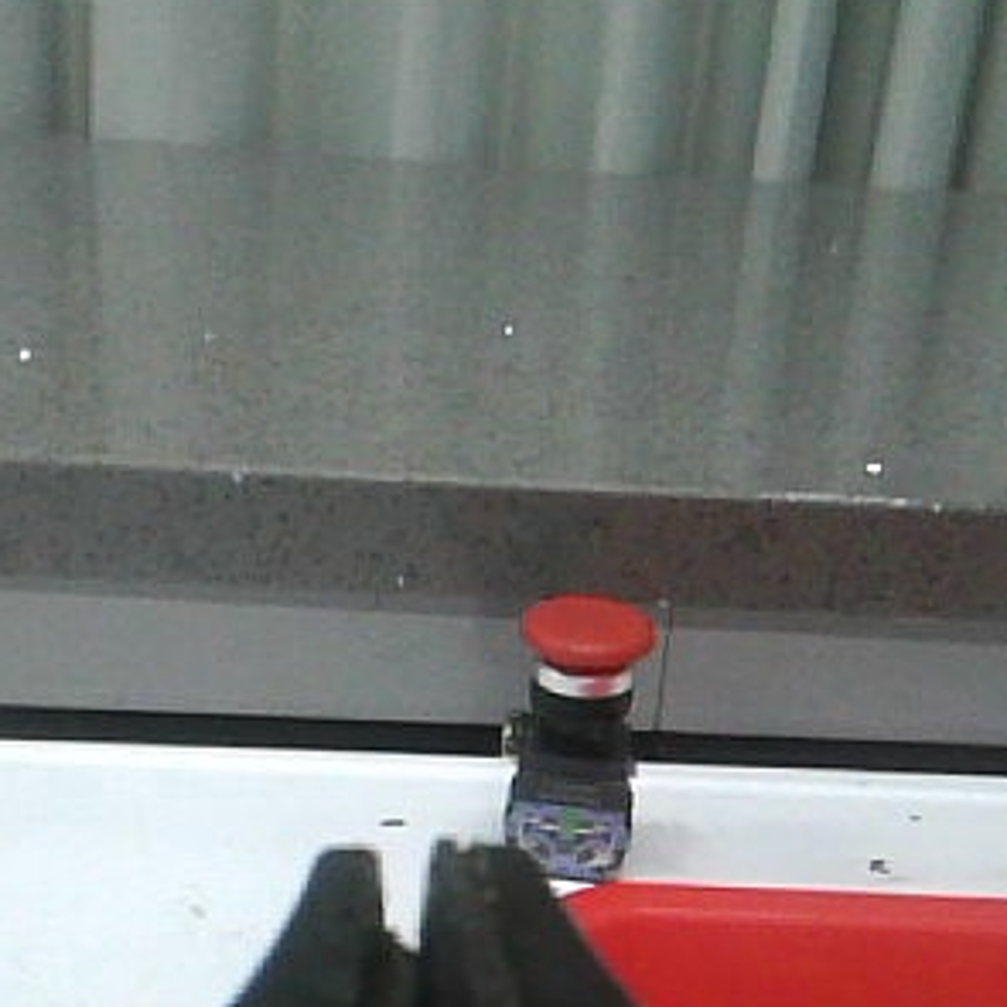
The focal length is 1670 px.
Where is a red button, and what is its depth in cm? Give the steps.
Location: (578, 629)
Endpoints: (523, 634), (653, 634)
Apparent size = 653 − 523 = 130 px
Actual size ≈ 3.6 cm
Depth = focal length × actual size ÷ apparent size = 1670 × 3.6 ÷ 130 = 46.2 cm
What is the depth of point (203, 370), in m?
0.610
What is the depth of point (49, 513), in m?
0.518
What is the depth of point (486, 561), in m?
0.529
